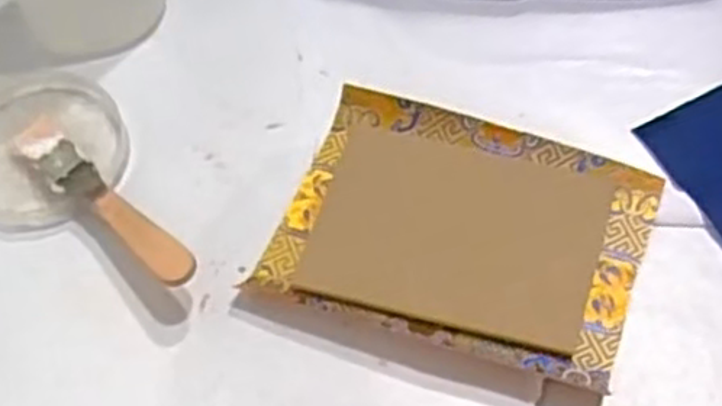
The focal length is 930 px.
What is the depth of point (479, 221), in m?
0.438
